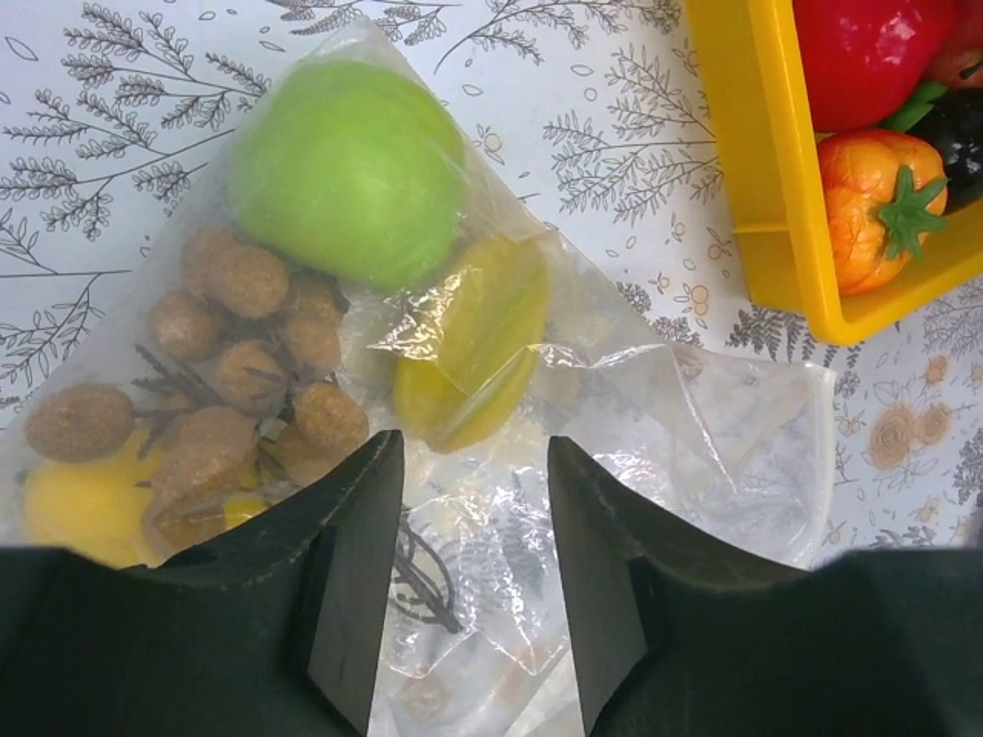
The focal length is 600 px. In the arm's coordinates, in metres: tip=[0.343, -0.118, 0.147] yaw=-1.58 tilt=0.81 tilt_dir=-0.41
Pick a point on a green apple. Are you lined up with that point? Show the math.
Green apple: at (346, 177)
Spot straight below the gripper: (366, 373)
Gap right in the picture ≈ -0.020 m
Gap up in the picture ≈ 0.072 m
Picture right, in the arm's axes = (cos(yaw), sin(yaw)) = (cos(-1.58), sin(-1.58)) = (-0.009, -1.000)
Picture up, in the arm's axes = (-sin(yaw), cos(yaw)) = (1.000, -0.009)
Move = gap right × picture right + gap up × picture up = -0.020 × (-0.009, -1.000) + 0.072 × (1.000, -0.009) = (0.072, 0.019) m
Goal = tip + move = (0.343, -0.118) + (0.072, 0.019) = (0.415, -0.099) m
Length of the move = √(0.072² + 0.019²) = 0.074 m
Lined up (within 0.02 m)? 0.074 ≥ 0.02, so no
